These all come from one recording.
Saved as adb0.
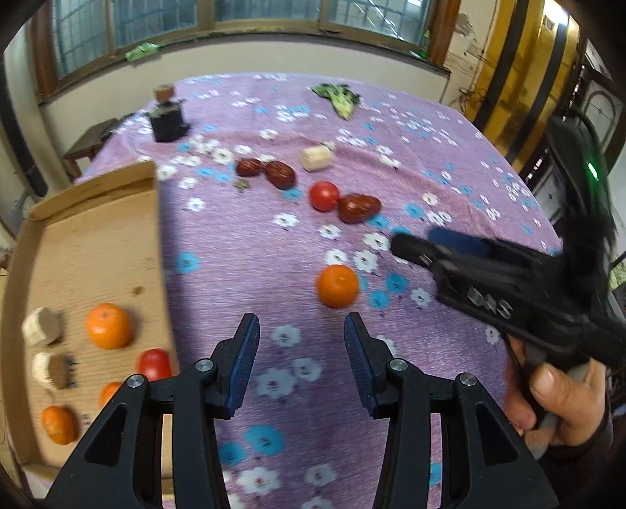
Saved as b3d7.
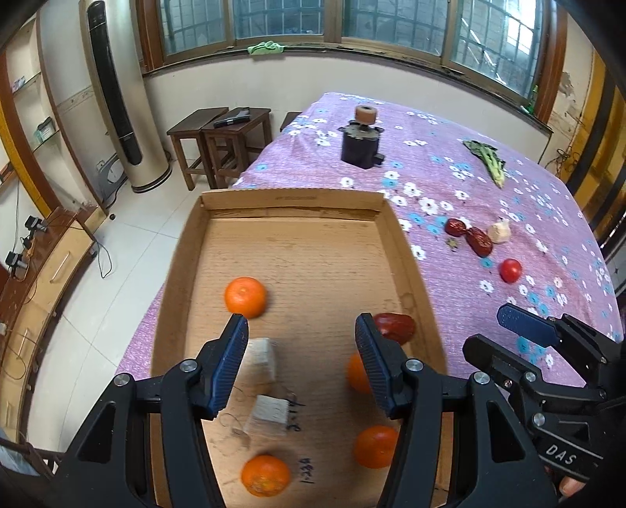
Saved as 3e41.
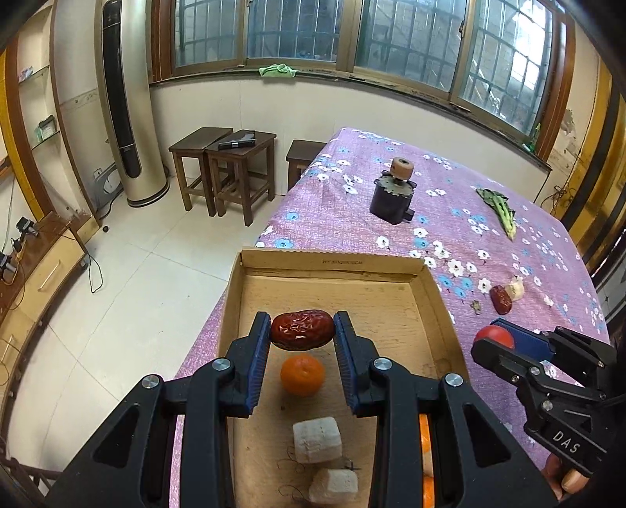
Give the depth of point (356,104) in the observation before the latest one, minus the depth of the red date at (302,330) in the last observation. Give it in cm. 42.8 cm
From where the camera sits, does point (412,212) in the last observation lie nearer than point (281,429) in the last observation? no
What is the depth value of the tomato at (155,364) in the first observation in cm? 12.1 cm
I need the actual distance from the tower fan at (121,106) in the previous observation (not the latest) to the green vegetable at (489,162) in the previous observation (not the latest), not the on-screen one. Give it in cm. 182.5 cm
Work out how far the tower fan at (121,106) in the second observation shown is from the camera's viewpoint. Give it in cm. 98.4 cm
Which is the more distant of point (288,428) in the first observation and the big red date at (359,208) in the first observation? the big red date at (359,208) in the first observation
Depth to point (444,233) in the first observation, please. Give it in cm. 17.5 cm
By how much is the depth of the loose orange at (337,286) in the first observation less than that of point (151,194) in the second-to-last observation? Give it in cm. 134.2 cm
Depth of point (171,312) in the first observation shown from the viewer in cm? 16.9 cm
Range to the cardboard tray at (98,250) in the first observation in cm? 18.1 cm
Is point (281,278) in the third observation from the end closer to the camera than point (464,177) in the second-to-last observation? yes
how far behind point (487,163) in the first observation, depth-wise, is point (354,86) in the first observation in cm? 13.3 cm
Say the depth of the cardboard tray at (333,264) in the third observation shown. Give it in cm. 23.8 cm
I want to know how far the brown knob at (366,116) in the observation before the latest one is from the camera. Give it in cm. 29.6 cm
